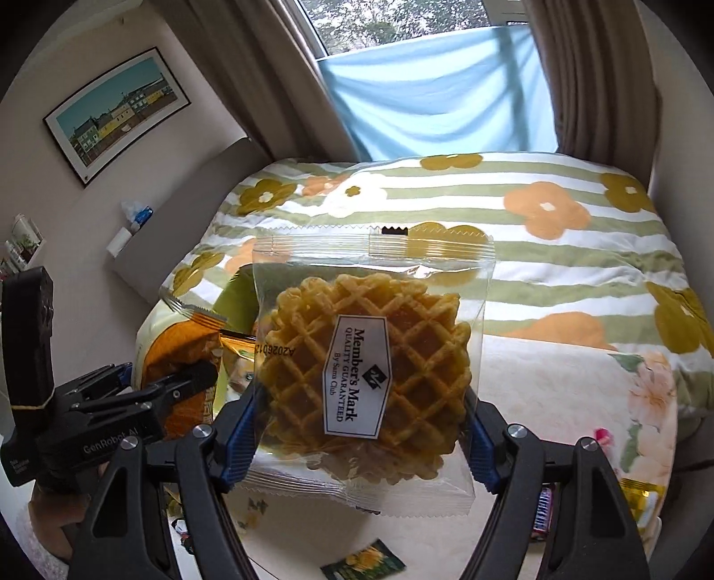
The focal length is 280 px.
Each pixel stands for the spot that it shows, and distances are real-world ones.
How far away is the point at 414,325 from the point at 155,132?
1.638 metres

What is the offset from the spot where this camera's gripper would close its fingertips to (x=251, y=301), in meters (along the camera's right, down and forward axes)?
(-0.192, -0.043, 0.342)

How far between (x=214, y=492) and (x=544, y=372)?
364 mm

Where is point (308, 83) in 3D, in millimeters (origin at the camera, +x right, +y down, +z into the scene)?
(-242, -1100, 1014)

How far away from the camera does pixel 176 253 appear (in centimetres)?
109.5

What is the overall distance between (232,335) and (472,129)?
1.389 meters

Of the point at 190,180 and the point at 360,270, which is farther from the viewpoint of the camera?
the point at 190,180

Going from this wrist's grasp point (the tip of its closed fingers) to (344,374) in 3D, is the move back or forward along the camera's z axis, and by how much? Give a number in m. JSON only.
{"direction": "back", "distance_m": 0.041}

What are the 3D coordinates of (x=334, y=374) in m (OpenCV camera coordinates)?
(-0.007, 0.023, 0.089)

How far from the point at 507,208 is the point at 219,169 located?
1398mm

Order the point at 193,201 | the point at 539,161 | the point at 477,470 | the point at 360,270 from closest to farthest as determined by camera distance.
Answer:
1. the point at 477,470
2. the point at 360,270
3. the point at 539,161
4. the point at 193,201

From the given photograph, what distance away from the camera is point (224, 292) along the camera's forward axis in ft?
1.401

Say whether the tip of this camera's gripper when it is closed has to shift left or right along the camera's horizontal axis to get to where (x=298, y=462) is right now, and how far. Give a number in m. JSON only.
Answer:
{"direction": "left", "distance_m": 0.023}

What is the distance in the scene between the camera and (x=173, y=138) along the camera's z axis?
1.015m

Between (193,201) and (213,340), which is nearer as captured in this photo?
(213,340)

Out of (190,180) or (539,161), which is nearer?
(539,161)

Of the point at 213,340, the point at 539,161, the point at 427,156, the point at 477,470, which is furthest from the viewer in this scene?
the point at 427,156

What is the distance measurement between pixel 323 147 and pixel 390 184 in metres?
0.653

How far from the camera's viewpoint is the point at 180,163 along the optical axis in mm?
1086

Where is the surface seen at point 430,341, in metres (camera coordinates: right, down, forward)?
(0.024, 0.012, 0.089)

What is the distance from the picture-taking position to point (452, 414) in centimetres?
8.4

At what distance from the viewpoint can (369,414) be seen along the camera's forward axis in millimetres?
85

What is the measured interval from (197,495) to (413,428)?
69mm

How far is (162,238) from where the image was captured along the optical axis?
1.033m

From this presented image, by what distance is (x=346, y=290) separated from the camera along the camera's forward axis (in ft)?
0.314

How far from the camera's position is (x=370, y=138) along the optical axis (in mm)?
1343

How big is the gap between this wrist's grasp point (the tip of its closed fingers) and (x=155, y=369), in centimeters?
13.2
